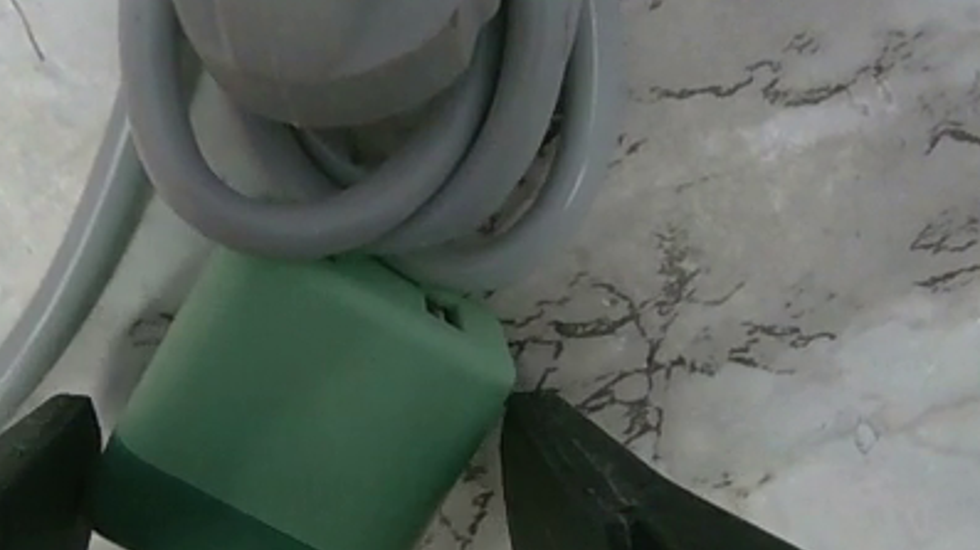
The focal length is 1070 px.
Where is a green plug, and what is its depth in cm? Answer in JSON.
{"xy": [327, 378], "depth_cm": 12.7}
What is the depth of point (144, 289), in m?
0.153
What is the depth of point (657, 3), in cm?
13.9
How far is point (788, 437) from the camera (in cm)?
15.6
